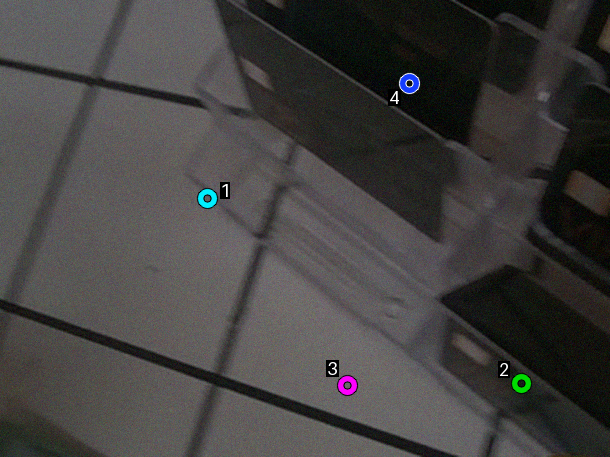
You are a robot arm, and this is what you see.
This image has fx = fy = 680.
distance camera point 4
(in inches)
6.9
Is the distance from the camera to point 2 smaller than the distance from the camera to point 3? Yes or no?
yes
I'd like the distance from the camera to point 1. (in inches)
10.6
